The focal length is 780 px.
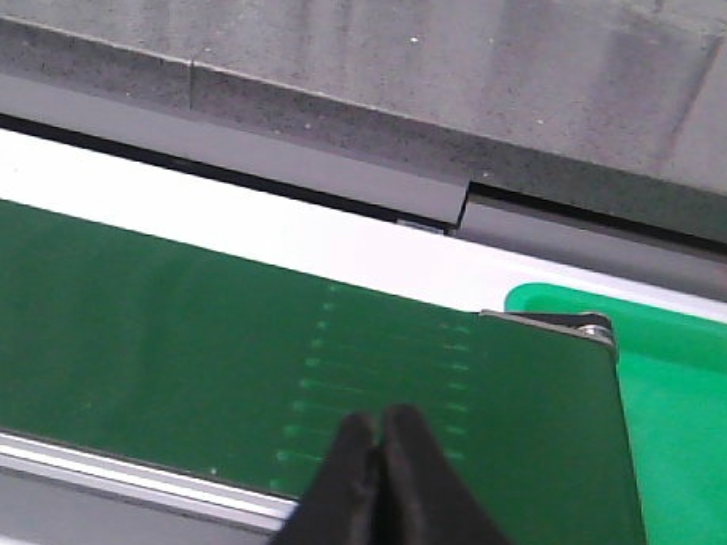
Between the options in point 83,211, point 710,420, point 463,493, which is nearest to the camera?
point 463,493

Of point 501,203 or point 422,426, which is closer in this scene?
point 422,426

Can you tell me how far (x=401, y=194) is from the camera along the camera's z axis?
605 mm

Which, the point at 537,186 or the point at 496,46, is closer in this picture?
the point at 537,186

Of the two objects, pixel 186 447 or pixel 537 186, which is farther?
pixel 537 186

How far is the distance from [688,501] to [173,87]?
17.10 inches

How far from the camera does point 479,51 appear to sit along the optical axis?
27.41 inches

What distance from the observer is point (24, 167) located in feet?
1.91

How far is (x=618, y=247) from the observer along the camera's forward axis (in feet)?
1.97

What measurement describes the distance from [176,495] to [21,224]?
0.19 m

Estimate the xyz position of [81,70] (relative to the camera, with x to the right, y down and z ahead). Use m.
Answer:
(-0.206, -0.148, 0.574)

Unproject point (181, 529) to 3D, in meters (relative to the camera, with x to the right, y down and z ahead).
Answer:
(-0.083, 0.118, 0.363)

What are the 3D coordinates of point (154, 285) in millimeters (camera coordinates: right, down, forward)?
(-106, 7, 399)

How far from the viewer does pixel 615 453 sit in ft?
1.19

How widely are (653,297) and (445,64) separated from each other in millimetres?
254

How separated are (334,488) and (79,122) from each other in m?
0.58

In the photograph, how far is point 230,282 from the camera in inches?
16.19

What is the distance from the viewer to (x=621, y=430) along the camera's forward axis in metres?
0.38

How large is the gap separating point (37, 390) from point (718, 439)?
39.1 centimetres

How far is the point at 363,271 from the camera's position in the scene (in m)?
0.56

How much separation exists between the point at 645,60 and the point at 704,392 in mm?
382

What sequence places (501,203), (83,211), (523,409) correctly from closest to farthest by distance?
(523,409), (83,211), (501,203)

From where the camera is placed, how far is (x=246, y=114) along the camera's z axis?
0.58 m
